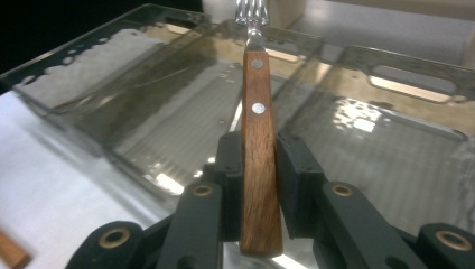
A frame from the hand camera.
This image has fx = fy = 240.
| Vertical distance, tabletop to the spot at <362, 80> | 42 mm |
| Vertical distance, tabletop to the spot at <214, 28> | 75 mm |
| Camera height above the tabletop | 229 mm |
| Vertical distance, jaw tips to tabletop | 142 mm |
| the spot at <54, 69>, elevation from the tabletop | 55 mm |
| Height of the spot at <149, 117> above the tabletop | 22 mm |
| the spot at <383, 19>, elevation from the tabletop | 0 mm |
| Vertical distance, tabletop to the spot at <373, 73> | 56 mm |
